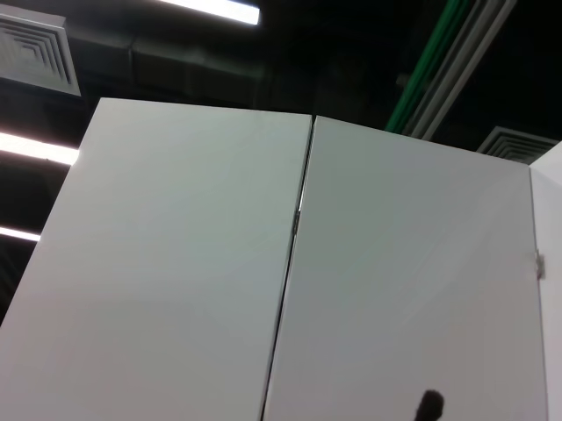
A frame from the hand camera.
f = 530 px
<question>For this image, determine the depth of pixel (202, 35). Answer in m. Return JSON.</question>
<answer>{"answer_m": 2.82}</answer>
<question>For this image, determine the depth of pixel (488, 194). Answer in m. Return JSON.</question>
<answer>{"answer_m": 0.93}</answer>
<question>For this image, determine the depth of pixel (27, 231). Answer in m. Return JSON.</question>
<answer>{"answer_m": 4.62}</answer>
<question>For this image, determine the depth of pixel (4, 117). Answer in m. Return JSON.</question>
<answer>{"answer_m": 3.44}</answer>
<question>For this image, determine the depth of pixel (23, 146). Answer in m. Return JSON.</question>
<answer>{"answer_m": 3.72}</answer>
